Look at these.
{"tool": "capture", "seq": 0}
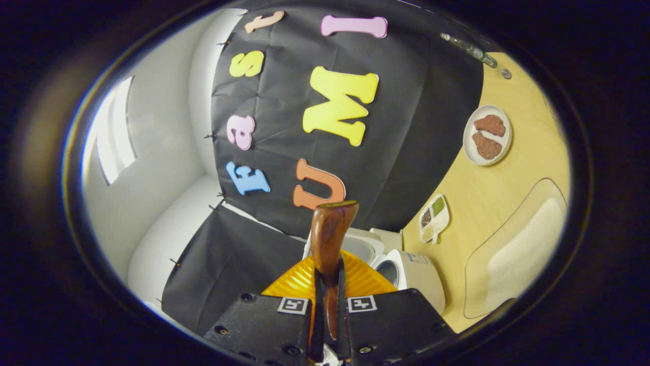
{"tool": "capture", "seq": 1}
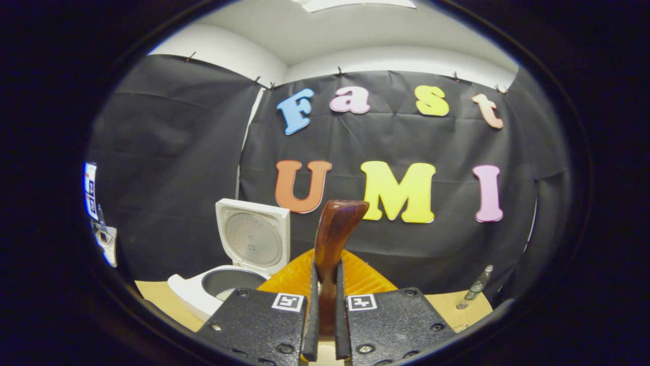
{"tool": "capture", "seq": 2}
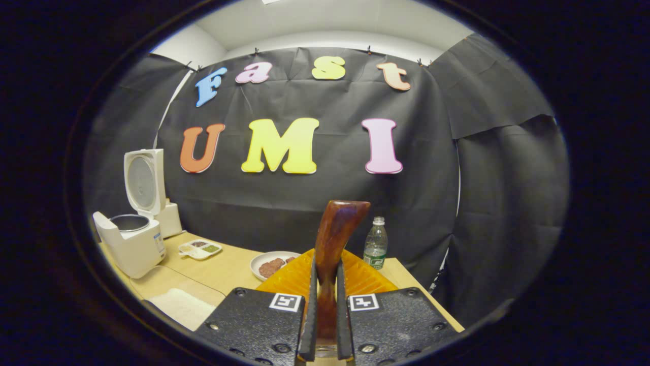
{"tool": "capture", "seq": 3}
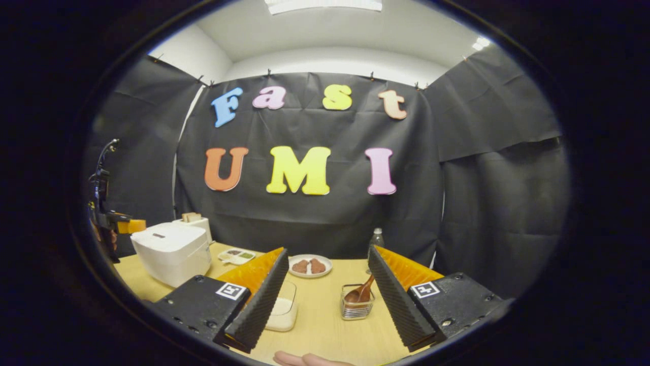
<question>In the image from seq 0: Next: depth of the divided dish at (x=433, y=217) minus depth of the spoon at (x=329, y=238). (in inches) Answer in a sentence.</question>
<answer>How much farther the divided dish at (x=433, y=217) is than the spoon at (x=329, y=238) from the camera: 14.9 inches.</answer>
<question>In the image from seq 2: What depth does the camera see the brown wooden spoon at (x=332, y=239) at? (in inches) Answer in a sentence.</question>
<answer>The brown wooden spoon at (x=332, y=239) has a depth from the camera of 3.9 inches.</answer>
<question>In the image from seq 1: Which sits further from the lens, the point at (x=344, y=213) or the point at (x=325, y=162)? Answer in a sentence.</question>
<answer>Measured from the camera, the farther of the point at (x=325, y=162) and the point at (x=344, y=213) is the point at (x=325, y=162).</answer>
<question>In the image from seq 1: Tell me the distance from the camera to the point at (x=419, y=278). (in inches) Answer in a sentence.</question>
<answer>The photo places the point at (x=419, y=278) at a depth of 21.1 inches.</answer>
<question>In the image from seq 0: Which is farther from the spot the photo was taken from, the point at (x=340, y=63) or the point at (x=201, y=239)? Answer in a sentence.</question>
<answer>Of the point at (x=340, y=63) and the point at (x=201, y=239), the more distant from the viewpoint is the point at (x=201, y=239).</answer>
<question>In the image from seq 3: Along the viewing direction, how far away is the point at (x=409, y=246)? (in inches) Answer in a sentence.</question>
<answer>The camera's distance to the point at (x=409, y=246) comes out to 32.8 inches.</answer>
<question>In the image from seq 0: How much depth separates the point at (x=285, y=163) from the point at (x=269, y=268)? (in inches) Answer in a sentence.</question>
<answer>Relative to the point at (x=285, y=163), the point at (x=269, y=268) is further back by 7.3 inches.</answer>
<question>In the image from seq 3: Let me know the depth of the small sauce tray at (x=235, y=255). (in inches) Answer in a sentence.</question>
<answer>Seen from the camera, the small sauce tray at (x=235, y=255) lies at a depth of 23.6 inches.</answer>
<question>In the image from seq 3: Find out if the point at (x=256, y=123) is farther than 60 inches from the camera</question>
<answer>No.</answer>
